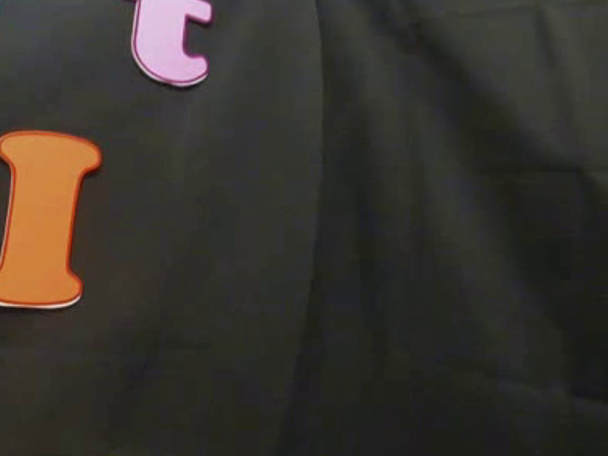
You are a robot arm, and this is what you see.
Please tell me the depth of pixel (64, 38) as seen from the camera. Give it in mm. 712
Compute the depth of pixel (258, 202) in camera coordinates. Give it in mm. 966
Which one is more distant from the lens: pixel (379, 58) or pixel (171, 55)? pixel (379, 58)
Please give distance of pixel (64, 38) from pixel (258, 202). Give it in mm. 486
